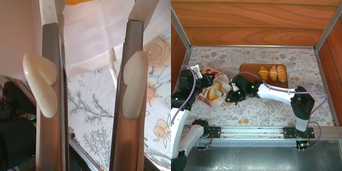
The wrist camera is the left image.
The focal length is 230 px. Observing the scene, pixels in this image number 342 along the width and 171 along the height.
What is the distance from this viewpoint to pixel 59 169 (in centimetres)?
7.3

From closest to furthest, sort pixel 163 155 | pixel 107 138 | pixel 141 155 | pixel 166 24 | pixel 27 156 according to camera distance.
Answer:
pixel 141 155 < pixel 166 24 < pixel 163 155 < pixel 107 138 < pixel 27 156

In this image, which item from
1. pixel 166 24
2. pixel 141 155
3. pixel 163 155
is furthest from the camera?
pixel 163 155

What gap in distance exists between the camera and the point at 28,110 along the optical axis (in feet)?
1.097

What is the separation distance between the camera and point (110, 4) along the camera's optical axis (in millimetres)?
201

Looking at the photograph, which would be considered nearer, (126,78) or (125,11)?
(126,78)

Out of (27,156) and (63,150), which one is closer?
(63,150)

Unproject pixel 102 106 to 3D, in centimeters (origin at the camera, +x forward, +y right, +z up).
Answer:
(25.3, 1.9, -2.3)

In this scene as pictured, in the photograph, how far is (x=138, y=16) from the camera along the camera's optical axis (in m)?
0.089

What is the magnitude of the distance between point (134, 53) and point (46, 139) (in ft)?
0.139

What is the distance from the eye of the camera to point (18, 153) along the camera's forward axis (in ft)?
0.916

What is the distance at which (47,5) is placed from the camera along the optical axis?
95 mm

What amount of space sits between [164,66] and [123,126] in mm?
140

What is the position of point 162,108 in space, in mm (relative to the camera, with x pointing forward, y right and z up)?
(205, 70, -21)

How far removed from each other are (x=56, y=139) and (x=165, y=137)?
0.158 meters

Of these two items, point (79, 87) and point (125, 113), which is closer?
point (125, 113)

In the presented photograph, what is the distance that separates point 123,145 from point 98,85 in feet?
0.593

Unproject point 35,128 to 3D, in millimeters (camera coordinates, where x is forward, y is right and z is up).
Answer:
(307, -68, -58)

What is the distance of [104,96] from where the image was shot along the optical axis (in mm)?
250

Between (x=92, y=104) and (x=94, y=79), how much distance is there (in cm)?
3.0

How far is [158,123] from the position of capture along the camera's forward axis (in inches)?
8.26

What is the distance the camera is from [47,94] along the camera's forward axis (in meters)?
0.078
